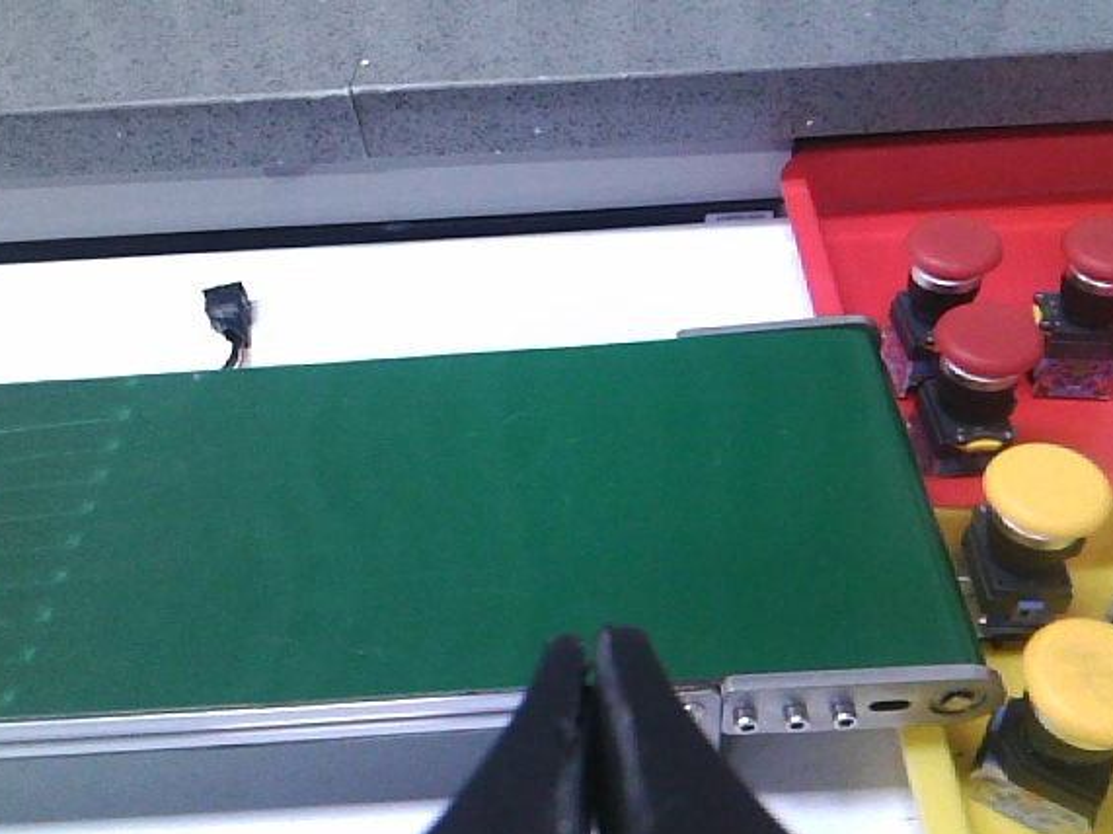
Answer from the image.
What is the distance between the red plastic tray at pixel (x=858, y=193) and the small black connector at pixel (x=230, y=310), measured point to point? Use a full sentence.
A string stretched from the red plastic tray at pixel (x=858, y=193) to the small black connector at pixel (x=230, y=310) would measure 33.9 centimetres.
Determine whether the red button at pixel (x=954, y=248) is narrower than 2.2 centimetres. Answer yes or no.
no
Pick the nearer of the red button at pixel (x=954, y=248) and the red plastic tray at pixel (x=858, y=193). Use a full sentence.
Measured from the camera, the closer of the red button at pixel (x=954, y=248) and the red plastic tray at pixel (x=858, y=193) is the red button.
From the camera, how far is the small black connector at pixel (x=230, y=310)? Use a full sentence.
The small black connector at pixel (x=230, y=310) sits 49.8 centimetres from the camera.
